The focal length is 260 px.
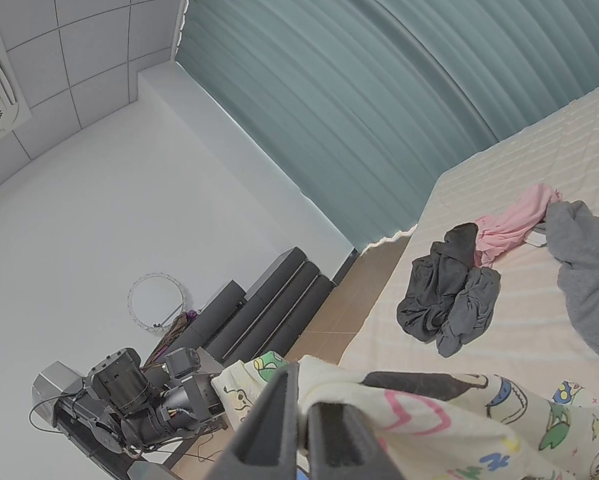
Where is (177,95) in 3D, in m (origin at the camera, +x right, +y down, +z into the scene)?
(-1.205, -1.426, 2.210)

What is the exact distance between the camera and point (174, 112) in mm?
2159

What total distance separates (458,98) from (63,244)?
10.245ft

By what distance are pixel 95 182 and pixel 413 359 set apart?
2.74 meters

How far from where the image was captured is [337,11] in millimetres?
1254

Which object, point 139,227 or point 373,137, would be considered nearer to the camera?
point 373,137

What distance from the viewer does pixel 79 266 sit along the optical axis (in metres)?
1.78

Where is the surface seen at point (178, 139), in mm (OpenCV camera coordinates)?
(-1232, -1015, 2386)

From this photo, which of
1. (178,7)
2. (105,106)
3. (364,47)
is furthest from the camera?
(105,106)

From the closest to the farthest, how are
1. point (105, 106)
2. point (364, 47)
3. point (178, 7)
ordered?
point (364, 47) < point (178, 7) < point (105, 106)

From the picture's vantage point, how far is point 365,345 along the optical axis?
76.5cm

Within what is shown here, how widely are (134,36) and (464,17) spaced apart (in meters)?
2.50

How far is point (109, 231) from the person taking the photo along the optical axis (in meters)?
1.98

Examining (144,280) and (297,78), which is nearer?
(297,78)

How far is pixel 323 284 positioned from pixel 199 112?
205.3cm

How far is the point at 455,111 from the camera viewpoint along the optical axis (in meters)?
1.30

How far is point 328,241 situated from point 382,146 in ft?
3.64

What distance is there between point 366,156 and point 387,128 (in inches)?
11.88

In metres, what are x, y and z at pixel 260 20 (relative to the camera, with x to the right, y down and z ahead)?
(-0.284, -1.614, 1.541)

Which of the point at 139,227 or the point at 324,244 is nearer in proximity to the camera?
the point at 139,227

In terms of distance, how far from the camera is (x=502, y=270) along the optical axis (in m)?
0.55

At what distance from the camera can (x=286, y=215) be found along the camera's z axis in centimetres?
243.7

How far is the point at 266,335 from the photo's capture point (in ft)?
6.70
